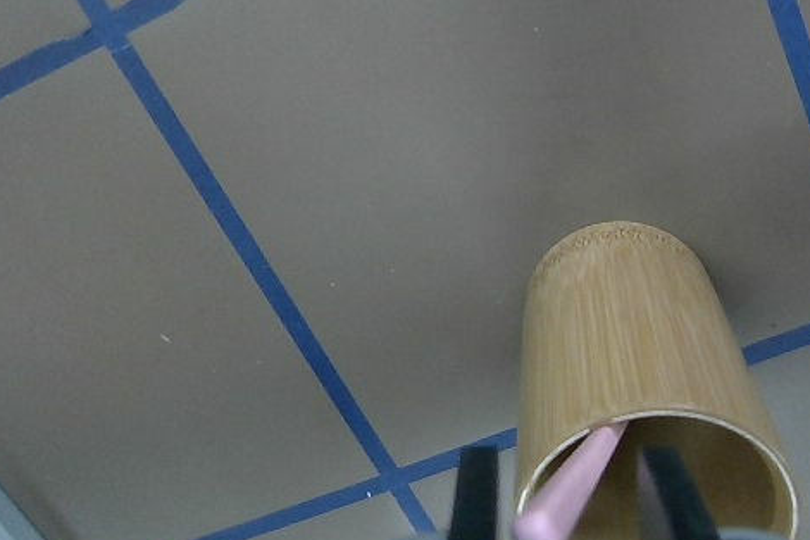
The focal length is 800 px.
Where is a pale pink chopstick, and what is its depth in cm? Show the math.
Position in the image: (560, 501)
Endpoints: (552, 476), (588, 500)
Size in the image = √((588 - 552)² + (500 - 476)²) = 43 px
Real size ≈ 1.0 cm
Distance = focal length × real size / size in the image = 800 × 1.0 / 43 = 18.6 cm
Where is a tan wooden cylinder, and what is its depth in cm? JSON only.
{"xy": [643, 330], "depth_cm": 25.0}
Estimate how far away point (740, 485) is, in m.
0.257
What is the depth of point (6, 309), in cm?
35.8
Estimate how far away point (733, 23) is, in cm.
29.8
